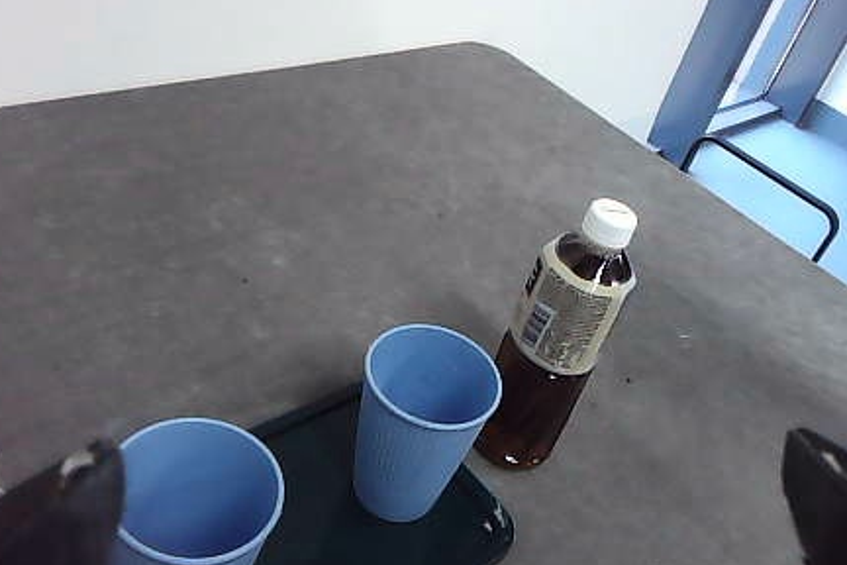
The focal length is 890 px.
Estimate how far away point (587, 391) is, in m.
0.736
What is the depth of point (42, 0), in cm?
77.1
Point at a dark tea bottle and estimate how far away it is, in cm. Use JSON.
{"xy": [579, 285], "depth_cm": 54.3}
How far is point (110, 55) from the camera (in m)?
0.856
